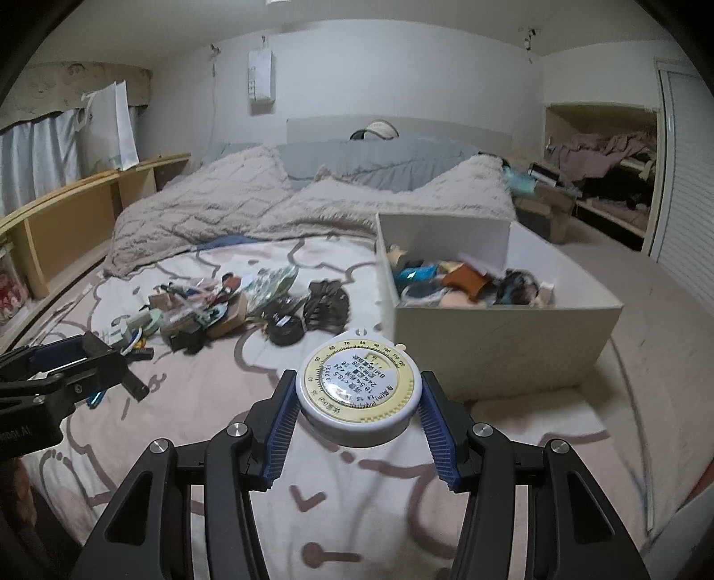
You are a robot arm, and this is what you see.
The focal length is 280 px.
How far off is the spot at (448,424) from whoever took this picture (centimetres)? 7.7
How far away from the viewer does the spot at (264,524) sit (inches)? 5.9
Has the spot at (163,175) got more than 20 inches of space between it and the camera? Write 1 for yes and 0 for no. 1
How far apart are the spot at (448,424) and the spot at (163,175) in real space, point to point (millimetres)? 1676
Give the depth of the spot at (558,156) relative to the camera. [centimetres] 100.4
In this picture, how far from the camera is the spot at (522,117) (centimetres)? 103.5
